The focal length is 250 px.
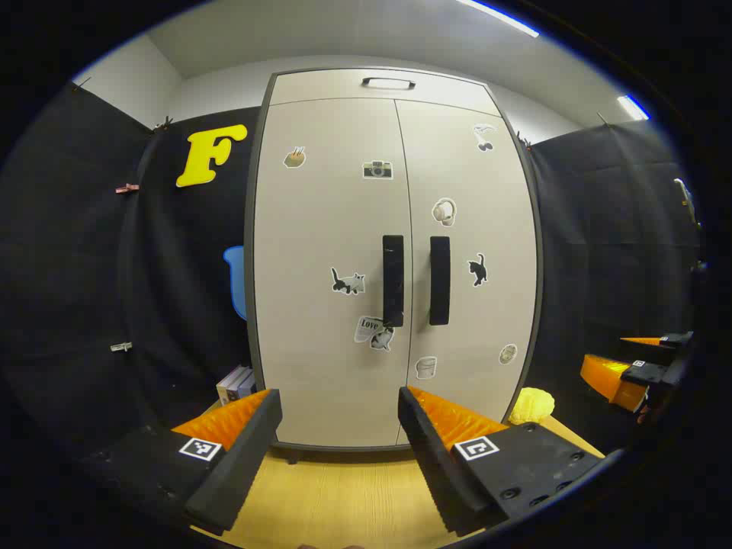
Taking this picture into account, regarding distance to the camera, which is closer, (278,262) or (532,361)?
(278,262)

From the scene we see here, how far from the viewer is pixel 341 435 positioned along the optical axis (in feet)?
1.25

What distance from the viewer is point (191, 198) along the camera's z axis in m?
0.70

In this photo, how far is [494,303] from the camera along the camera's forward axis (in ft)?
1.27

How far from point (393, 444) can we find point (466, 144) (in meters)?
0.69

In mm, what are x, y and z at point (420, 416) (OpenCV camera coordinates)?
(30, 82, 104)

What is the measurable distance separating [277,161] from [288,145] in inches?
1.63

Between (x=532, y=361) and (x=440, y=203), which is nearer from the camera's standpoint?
(x=440, y=203)

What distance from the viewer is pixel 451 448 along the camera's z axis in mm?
70

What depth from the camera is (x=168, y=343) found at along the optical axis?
68.7 centimetres

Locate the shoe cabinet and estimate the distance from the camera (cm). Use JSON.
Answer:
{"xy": [393, 259], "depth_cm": 33.8}

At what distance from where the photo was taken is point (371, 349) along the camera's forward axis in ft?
1.24

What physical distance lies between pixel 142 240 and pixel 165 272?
0.20 meters

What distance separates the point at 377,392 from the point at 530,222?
462 millimetres

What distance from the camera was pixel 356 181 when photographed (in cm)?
36.9

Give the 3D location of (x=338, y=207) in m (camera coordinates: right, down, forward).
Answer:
(-0.041, -0.119, 0.369)

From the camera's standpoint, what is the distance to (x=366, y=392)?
380 mm

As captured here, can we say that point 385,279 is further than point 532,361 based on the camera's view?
No
